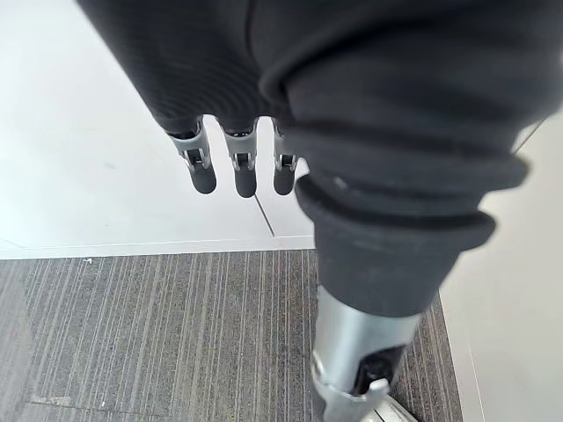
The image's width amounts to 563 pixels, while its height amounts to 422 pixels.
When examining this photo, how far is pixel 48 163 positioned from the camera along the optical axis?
0.415 metres

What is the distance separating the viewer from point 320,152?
0.068m

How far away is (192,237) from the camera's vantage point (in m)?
0.697

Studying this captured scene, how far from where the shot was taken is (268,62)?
64 mm

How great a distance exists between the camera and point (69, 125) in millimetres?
338

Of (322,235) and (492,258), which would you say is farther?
(492,258)

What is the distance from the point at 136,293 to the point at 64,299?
0.758ft

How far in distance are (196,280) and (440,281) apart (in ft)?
2.453

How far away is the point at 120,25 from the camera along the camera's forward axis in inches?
2.44

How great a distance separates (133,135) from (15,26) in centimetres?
14.2

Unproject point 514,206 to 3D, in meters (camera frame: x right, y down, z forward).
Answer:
(0.282, -0.016, 0.335)

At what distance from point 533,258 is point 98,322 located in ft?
3.115

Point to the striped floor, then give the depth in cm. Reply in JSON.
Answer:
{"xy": [158, 334], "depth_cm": 70.3}

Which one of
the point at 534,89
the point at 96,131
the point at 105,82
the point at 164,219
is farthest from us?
the point at 164,219

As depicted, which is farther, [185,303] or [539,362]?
[185,303]

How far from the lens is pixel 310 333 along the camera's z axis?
649mm

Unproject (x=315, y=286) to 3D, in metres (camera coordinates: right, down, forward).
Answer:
(0.067, 0.175, 0.692)

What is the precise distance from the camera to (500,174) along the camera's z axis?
6.6 cm
